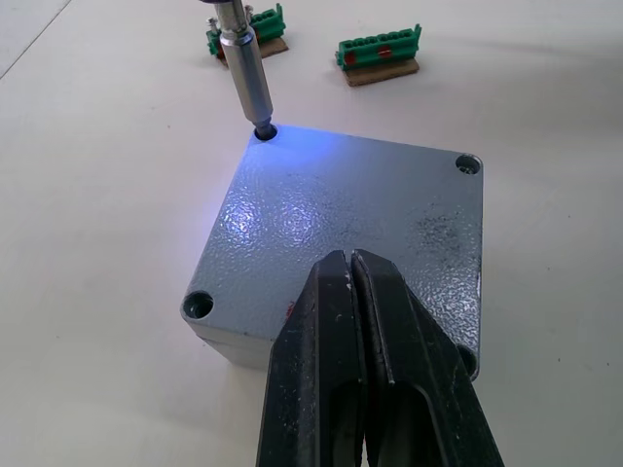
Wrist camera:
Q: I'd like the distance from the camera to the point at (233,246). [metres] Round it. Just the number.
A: 0.10
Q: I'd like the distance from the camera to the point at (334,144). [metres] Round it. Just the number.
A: 0.12
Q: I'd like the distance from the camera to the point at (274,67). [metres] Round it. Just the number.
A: 0.21
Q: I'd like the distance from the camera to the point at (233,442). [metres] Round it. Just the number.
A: 0.12
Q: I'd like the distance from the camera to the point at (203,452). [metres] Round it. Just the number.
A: 0.11
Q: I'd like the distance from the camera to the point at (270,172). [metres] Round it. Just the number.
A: 0.11
